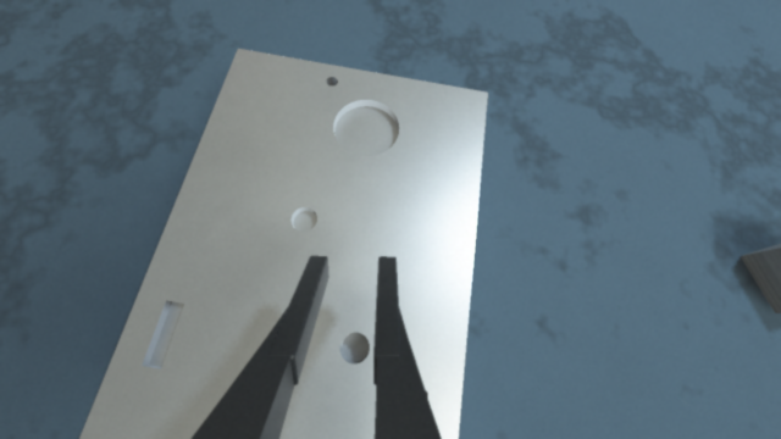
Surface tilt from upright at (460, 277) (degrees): 90
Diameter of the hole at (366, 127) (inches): 1.3
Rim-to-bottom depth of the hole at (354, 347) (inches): 0.5
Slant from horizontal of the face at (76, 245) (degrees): 0
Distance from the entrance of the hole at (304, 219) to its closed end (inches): 0.2
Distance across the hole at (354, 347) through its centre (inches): 0.5
